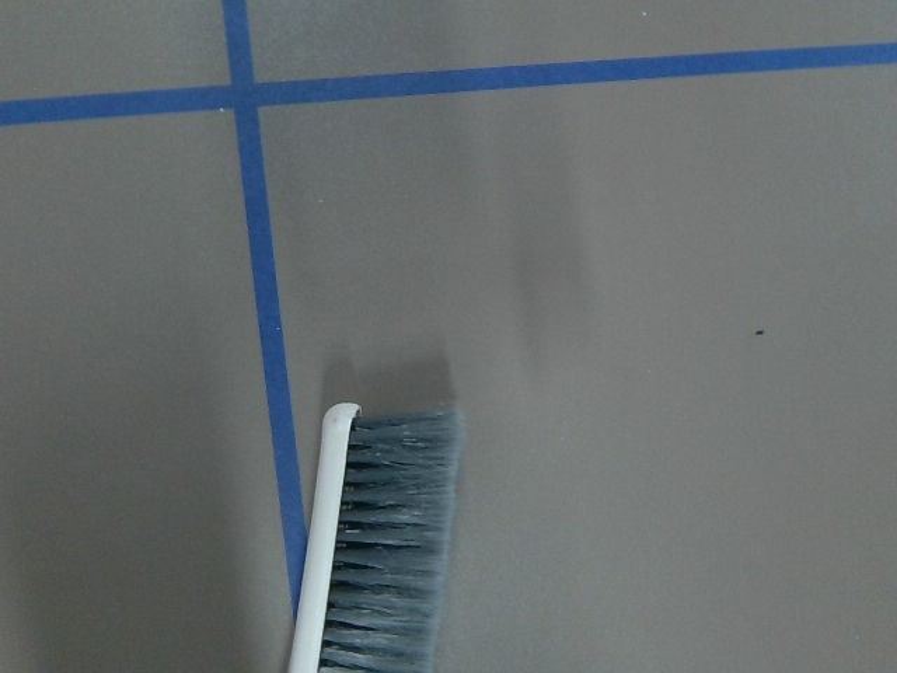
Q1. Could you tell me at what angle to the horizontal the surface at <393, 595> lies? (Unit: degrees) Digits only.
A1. 9

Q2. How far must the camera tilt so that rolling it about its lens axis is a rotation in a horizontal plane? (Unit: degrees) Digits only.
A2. 7

